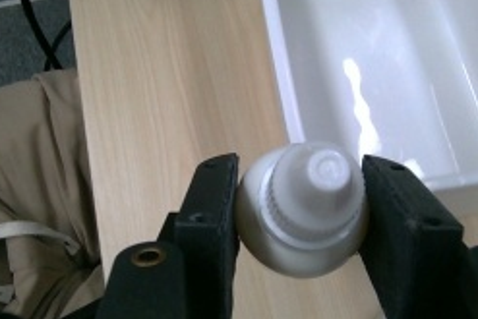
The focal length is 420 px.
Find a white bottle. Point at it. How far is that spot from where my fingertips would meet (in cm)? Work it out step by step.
Where the fingertips would meet: pixel (290, 181), depth ≈ 11.2 cm
White bottle: pixel (304, 209), depth ≈ 8.2 cm
Forward = object depth − fingertip depth = 8.2 − 11.2 = -3.0 cm
Right of the fingertips ≈ 0.0 cm
Down from the fingertips ≈ 0.4 cm
Straight-line distance = √(forward² + right² + down²) = √((-3.0)² + 0.0² + 0.4²) = 3.0 cm
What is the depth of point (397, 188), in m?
0.09
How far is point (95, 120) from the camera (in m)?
0.33
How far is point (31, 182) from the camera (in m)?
0.41
